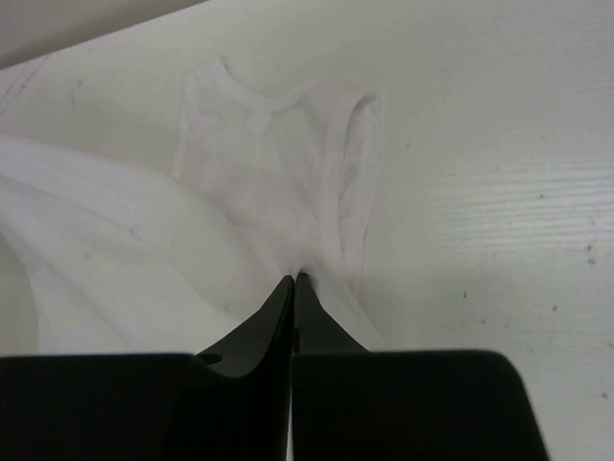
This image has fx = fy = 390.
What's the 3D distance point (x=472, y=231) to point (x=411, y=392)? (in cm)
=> 25.3 centimeters.
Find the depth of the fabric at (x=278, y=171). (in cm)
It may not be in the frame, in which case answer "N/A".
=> 32.4 centimeters.
